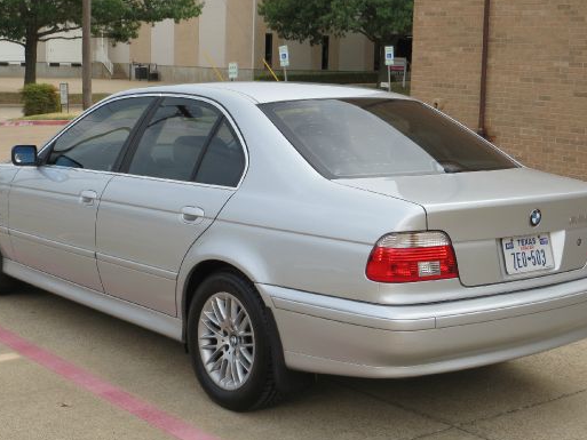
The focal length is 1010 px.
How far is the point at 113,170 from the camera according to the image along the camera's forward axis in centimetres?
581

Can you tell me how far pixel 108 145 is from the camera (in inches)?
235

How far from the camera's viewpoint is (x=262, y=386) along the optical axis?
4669 mm

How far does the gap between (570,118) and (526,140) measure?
2.48ft

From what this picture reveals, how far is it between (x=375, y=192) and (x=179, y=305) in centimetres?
133

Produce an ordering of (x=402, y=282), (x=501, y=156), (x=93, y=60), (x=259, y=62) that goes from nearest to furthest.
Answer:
(x=402, y=282) → (x=501, y=156) → (x=259, y=62) → (x=93, y=60)

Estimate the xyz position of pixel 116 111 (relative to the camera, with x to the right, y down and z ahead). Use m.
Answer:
(-1.07, -0.66, 6.07)

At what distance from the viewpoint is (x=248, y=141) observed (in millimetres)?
4981

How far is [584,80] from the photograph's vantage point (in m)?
12.7

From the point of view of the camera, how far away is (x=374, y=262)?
164 inches

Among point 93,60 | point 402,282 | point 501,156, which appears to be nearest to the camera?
point 402,282

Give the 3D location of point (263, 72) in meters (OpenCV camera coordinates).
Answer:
(-1.67, -8.29, 56.38)

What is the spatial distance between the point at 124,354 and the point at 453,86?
31.8 ft

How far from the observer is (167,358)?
576 centimetres

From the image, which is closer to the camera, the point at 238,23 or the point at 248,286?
the point at 248,286

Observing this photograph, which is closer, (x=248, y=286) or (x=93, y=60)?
(x=248, y=286)

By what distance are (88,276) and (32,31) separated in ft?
116

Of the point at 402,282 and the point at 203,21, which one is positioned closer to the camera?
the point at 402,282

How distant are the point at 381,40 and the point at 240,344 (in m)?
48.7

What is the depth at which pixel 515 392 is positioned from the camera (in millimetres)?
5205

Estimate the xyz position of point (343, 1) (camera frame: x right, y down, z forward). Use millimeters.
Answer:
(2465, -10700, 49136)

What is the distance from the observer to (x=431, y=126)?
5572 millimetres

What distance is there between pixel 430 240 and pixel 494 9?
10.2 m
